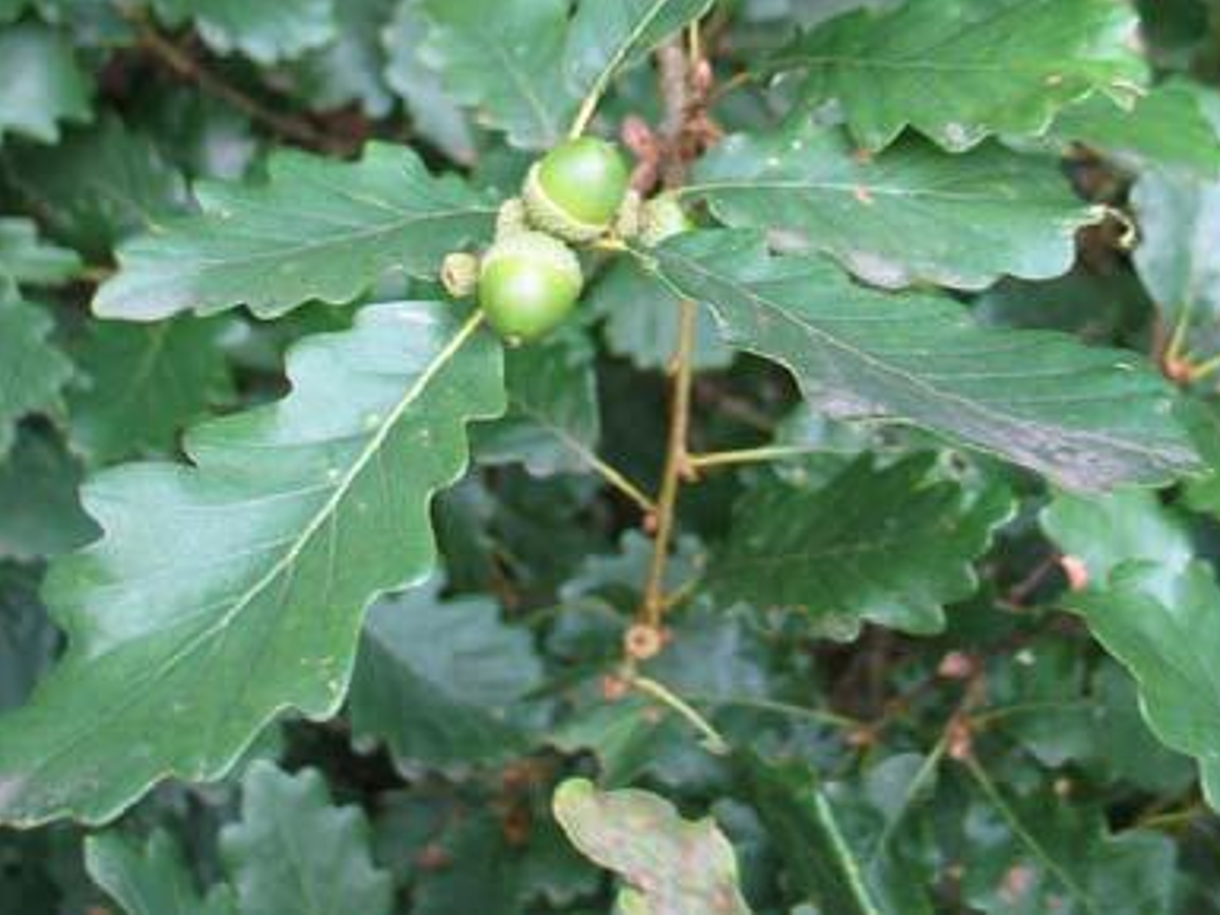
Query: How wide does the green acorn at x=575, y=188 measure? [cm]
Result: about 1.5 centimetres
Query: What distance separates the pair of acorns from the camera? [cm]
Result: about 38.6 centimetres
Query: how big is the lobed leaf at x=933, y=365 lengthwise
[cm]
Result: about 8.5 centimetres
Query: How far away does the green acorn at x=575, y=188 sit from the point where this was shot? [cm]
Result: about 38.0 centimetres
